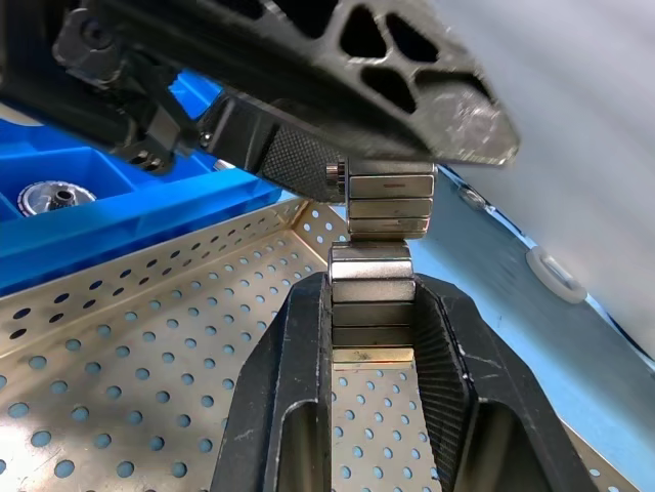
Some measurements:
the spot at (308, 196)/the spot at (151, 293) closer to camera:
spot at (308, 196)
camera range to the spot at (341, 284) (mm):
94
camera range to the spot at (154, 291) (mm):
223
distance from the spot at (151, 293) to the spot at (341, 284) (mm):
162
the spot at (135, 215) / the spot at (308, 196) distance (mm):
98
estimated depth of the spot at (135, 215) (mm):
179
